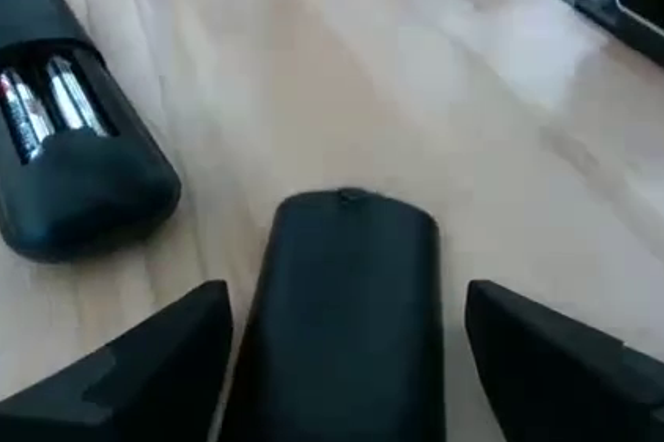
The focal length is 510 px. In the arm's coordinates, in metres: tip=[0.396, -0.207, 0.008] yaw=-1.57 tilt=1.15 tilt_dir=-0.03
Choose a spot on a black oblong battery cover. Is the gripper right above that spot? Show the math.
Black oblong battery cover: pixel (334, 417)
Where the gripper would land: (348, 300)
Offset right in the picture ~ -0.005 m
Offset up in the picture ~ -0.027 m
Picture right, in the arm's axes = (cos(yaw), sin(yaw)) = (cos(-1.57), sin(-1.57)) = (0.001, -1.000)
Picture up, in the arm's axes = (-sin(yaw), cos(yaw)) = (1.000, 0.001)
Move = offset right * picture right + offset up * picture up = -0.005 * (0.001, -1.000) + (-0.027) * (1.000, 0.001) = (-0.027, 0.005) m
Goal = tip + move = (0.396, -0.207) + (-0.027, 0.005) = (0.369, -0.202) m
Length of the move = sqrt((-0.027)**2 + 0.005**2) = 0.027 m
Lined up (within 0.02 m)? 0.027 >= 0.02, so no
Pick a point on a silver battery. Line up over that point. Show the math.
Silver battery: pixel (30, 120)
Where the gripper would land: (348, 300)
Offset right in the picture ~ -0.079 m
Offset up in the picture ~ 0.042 m
Picture right, in the arm's axes = (cos(yaw), sin(yaw)) = (cos(-1.57), sin(-1.57)) = (0.001, -1.000)
Picture up, in the arm's axes = (-sin(yaw), cos(yaw)) = (1.000, 0.001)
Move = offset right * picture right + offset up * picture up = -0.079 * (0.001, -1.000) + 0.042 * (1.000, 0.001) = (0.042, 0.079) m
Goal = tip + move = (0.396, -0.207) + (0.042, 0.079) = (0.438, -0.128) m
Length of the move = sqrt(0.042**2 + 0.079**2) = 0.089 m
Lined up already (within 0.02 m)? 0.089 >= 0.02, so no
